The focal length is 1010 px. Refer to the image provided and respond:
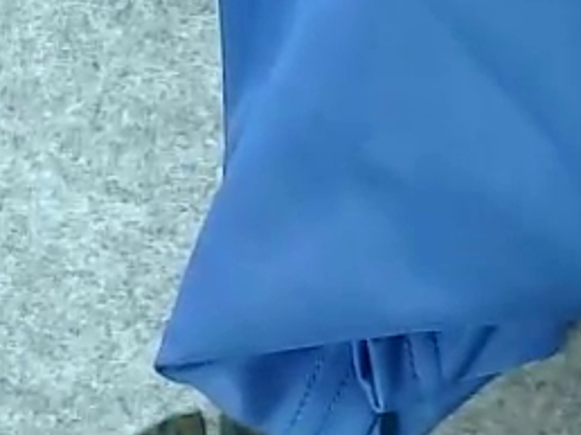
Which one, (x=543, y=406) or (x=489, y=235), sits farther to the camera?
(x=543, y=406)

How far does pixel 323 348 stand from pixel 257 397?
0.78 inches

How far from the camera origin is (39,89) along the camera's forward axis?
0.940 feet

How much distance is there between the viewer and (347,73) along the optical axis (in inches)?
8.22

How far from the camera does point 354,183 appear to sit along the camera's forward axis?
0.213 metres

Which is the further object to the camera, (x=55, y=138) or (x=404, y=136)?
(x=55, y=138)

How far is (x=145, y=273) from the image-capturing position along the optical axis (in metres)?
0.273

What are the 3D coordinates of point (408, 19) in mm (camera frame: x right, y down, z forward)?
(23, -39, 201)

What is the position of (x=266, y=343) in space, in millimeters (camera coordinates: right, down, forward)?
(-5, 29, 228)

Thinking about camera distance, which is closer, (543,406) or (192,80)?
(543,406)

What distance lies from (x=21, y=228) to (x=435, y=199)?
130mm

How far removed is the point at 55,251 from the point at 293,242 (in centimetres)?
8.9

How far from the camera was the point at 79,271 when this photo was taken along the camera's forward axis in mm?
277

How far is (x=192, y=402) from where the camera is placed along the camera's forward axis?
0.266 m

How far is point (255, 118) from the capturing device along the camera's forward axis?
0.741ft

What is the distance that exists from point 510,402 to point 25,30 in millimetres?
167

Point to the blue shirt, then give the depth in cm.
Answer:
(539, 64), 19.4 cm

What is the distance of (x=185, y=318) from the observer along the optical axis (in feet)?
0.772
